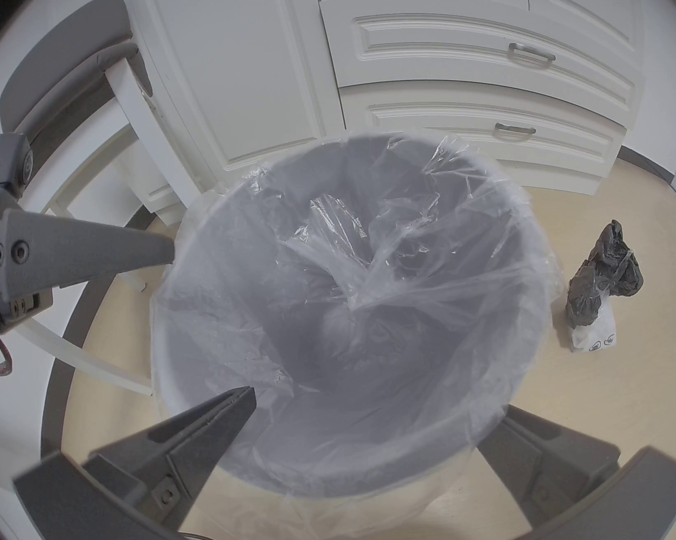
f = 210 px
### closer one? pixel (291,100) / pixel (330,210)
pixel (330,210)

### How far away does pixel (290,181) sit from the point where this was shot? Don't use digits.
eighteen centimetres

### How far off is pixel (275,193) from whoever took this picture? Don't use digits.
eighteen centimetres

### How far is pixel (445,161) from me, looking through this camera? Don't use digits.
twelve centimetres

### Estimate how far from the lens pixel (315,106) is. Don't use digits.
forty-one centimetres

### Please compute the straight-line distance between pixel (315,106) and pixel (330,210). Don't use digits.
thirty-seven centimetres

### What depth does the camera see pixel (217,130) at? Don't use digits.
forty-five centimetres

